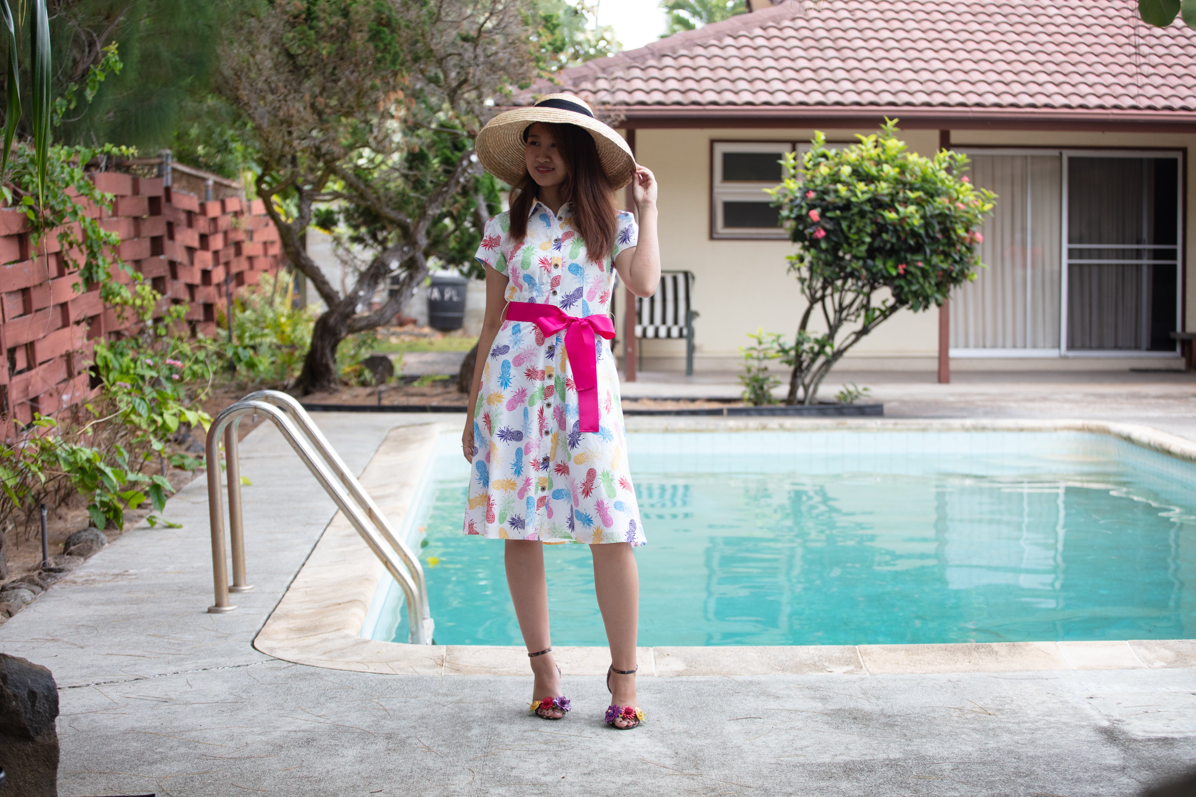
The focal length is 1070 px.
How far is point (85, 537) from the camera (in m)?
4.102
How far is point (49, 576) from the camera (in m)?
3.680
